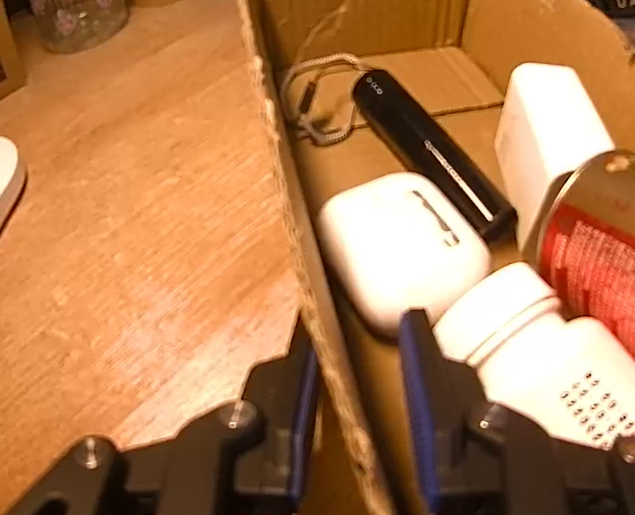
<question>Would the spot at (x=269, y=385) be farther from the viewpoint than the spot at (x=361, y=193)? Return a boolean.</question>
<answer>false</answer>
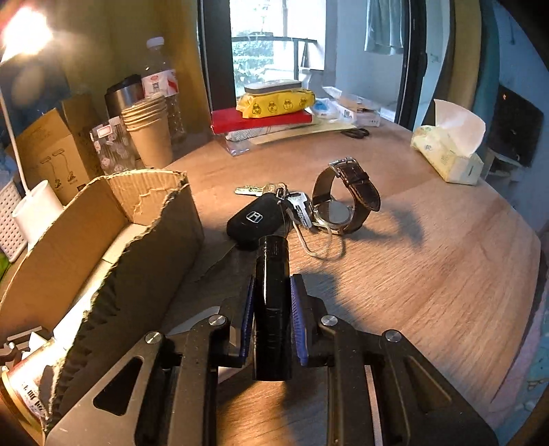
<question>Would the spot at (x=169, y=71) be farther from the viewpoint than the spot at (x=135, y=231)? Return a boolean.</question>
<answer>true</answer>
